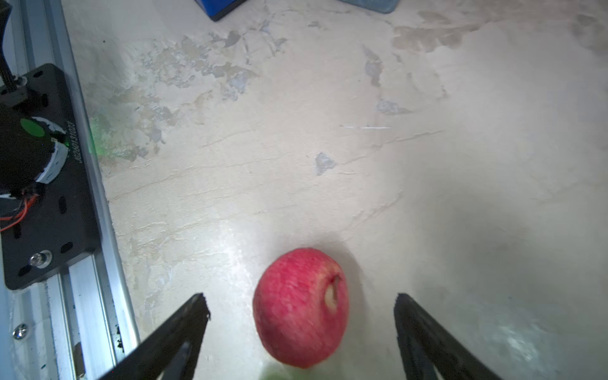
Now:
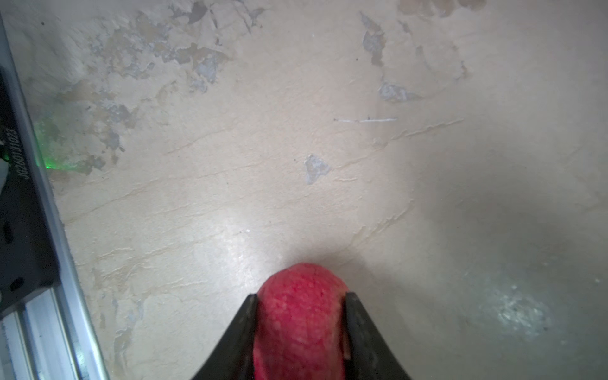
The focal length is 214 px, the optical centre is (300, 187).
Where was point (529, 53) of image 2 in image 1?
[494, 82]
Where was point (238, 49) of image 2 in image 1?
[264, 68]
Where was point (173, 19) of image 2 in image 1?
[212, 43]
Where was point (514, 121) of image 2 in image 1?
[483, 133]
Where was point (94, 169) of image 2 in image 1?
[138, 157]
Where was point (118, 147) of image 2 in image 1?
[160, 140]
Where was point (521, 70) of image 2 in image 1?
[488, 94]
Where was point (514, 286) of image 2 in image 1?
[484, 262]
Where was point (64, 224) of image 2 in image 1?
[108, 201]
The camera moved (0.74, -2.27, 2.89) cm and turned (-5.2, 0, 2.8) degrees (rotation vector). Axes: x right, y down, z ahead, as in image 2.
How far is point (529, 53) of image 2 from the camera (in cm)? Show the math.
Match in image 1: (494, 82)
Lens distortion: small, but non-square pixels can throw off triangulation
Depth ≈ 13.5 cm
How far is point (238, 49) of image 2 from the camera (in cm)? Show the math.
Match in image 1: (264, 68)
Lens distortion: small, but non-square pixels can throw off triangulation
Depth ≈ 16.0 cm
